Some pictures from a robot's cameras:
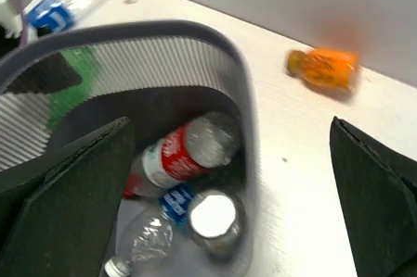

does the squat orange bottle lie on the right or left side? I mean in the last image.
right
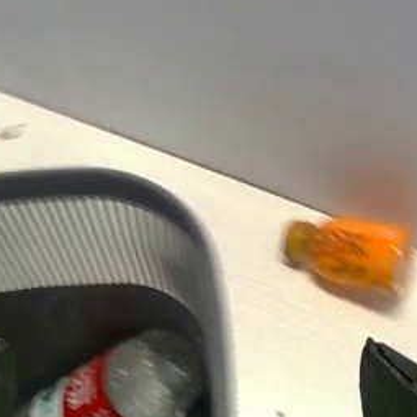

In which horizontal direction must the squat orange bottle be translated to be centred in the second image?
left
